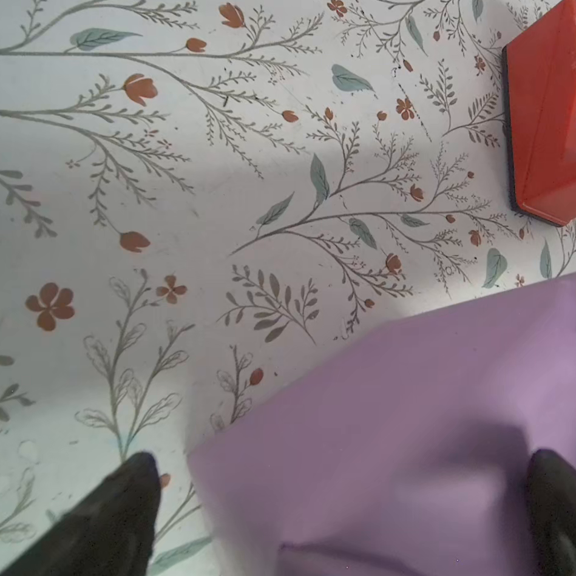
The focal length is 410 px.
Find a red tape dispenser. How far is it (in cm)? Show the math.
Location: (560, 101)
Opposite edges: (559, 3), (574, 217)
Apparent size = sqrt((574 - 559)^2 + (217 - 3)^2) = 215 px
Real size ≈ 15.9 cm
Depth = focal length * real size / apparent size = 410 * 15.9 / 215 = 30.3 cm
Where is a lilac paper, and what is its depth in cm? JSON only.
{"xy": [520, 372], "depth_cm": 10.1}
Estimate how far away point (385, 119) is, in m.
0.282
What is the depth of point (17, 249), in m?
0.167
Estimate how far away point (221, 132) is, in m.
0.222
